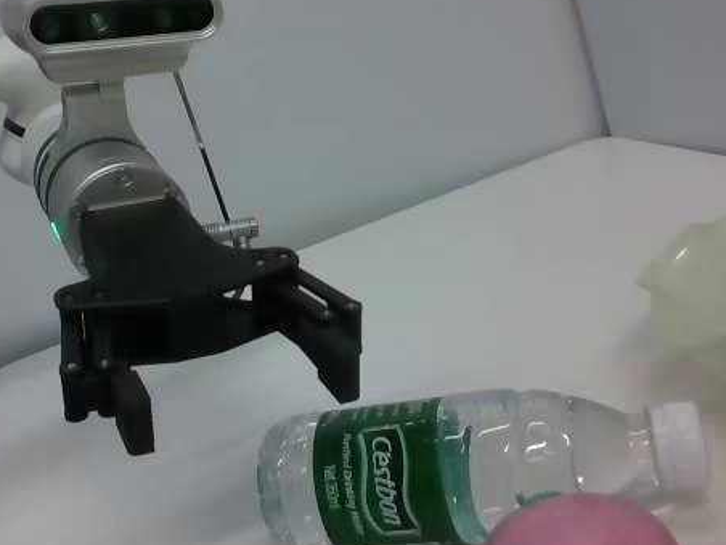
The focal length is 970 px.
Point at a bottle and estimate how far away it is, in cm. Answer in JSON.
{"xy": [420, 471], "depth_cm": 38.7}
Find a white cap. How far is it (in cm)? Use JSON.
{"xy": [683, 463], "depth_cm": 37.3}
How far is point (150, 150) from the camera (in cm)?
85.8
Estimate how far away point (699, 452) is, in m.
0.371
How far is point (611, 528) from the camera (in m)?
0.297
